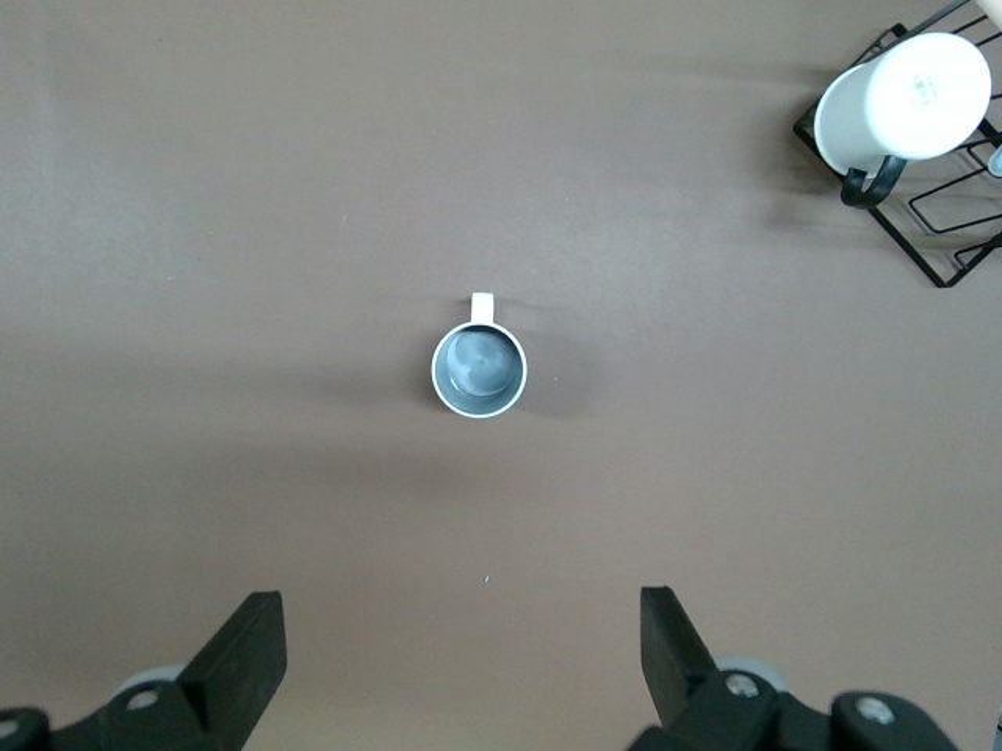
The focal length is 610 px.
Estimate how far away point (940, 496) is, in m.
0.631
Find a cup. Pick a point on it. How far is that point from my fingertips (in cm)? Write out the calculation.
Where the fingertips would meet: pixel (465, 598), depth ≈ 16.4 cm
Cup: pixel (902, 108), depth ≈ 45.1 cm
Ahead = object depth − fingertip depth = 45.1 − 16.4 = 28.7 cm
Right of the fingertips ≈ 31.0 cm
Down from the fingertips ≈ -26.2 cm
Distance = √(ahead² + right² + down²) = √(28.7² + 31.0² + (-26.2)²) = 49.7 cm
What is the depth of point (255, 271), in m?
0.609
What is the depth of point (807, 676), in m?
0.654
